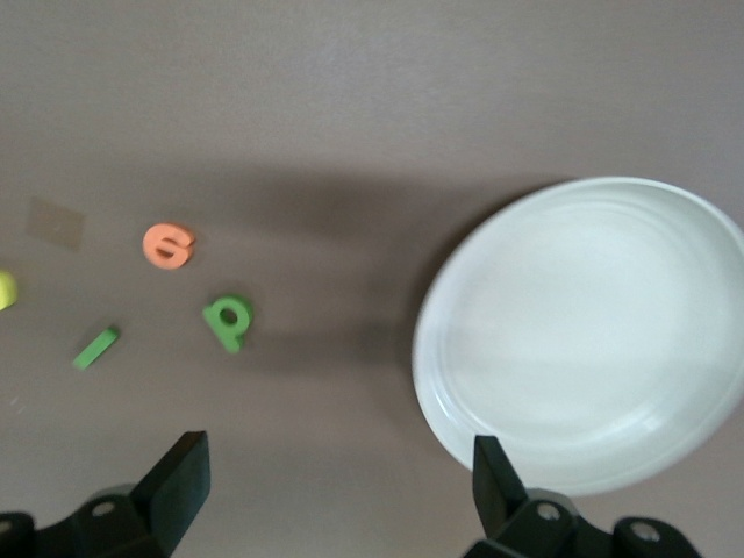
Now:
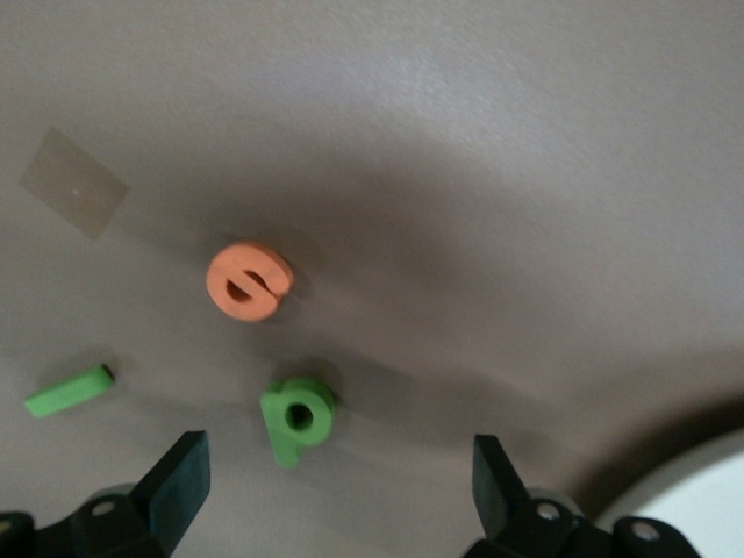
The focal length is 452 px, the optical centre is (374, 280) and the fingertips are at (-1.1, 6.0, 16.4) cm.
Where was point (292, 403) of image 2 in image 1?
[221, 309]
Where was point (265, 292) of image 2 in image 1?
[178, 248]
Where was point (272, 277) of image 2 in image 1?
[179, 238]
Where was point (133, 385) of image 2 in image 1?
[131, 332]
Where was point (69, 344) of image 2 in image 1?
[86, 320]
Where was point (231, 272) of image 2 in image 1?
[155, 243]
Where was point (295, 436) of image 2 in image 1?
[231, 329]
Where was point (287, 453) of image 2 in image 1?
[231, 343]
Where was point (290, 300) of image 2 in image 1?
[197, 249]
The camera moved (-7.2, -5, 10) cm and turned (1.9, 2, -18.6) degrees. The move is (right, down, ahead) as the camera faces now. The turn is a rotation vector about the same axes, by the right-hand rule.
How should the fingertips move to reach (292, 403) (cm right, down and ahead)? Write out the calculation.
Match in image 1: (221, 309)
Lens distortion: small
Without the rotation = (221, 309) rotated by (-1.9, -2, 18.6) degrees = (200, 271)
Disparity in y = 271 − 403 = -132 px
Pixels from centre = 271 − 280 = -9 px
Depth = (focal length × move down − pixels from centre × move ahead) ÷ disparity = (452 × (-5) − (-9) × 10) ÷ (-132) = (-2260 − (-90)) ÷ (-132) = -2170 ÷ (-132) = 16.4 cm
Right of the camera = (x − centre x) × depth ÷ focal length = (292 − 374) × 16.4 ÷ 452 = -3.0 cm
Down from the camera = (y − centre y) × depth ÷ focal length = (403 − 280) × 16.4 ÷ 452 = 4.5 cm
From the fingertips = (right, down, depth) − fingertips = (-3.0, 4.5, 16.4) − (-1.1, 6.0, 16.4) = (-1.9, -1.5, 0.0) cm
Is that point where the fingertips would close? maybe
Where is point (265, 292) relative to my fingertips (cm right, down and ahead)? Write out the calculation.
Match in image 1: (178, 248)
Lens distortion: small
Without the rotation = (178, 248) rotated by (-1.9, -2, 18.6) degrees = (178, 198)
Disparity in y = 198 − 292 = -94 px
Pixels from centre = 198 − 280 = -82 px
Depth = (focal length × move down − pixels from centre × move ahead) ÷ disparity = (452 × (-5) − (-82) × 10) ÷ (-94) = (-2260 − (-820)) ÷ (-94) = -1440 ÷ (-94) = 15.3 cm
Right of the camera = (x − centre x) × depth ÷ focal length = (265 − 374) × 15.3 ÷ 452 = -3.7 cm
Down from the camera = (y − centre y) × depth ÷ focal length = (292 − 280) × 15.3 ÷ 452 = 0.4 cm
From the fingertips = (right, down, depth) − fingertips = (-3.7, 0.4, 15.3) − (-1.1, 6.0, 16.4) = (-2.6, -5.6, -1.1) cm
Is that point where the fingertips would close? no
